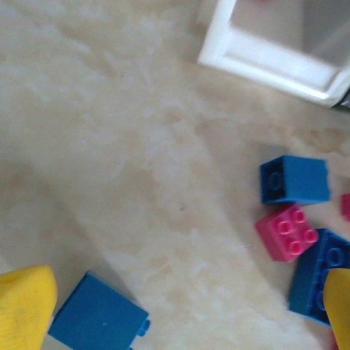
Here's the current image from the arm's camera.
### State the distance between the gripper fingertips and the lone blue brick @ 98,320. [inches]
3.0 inches

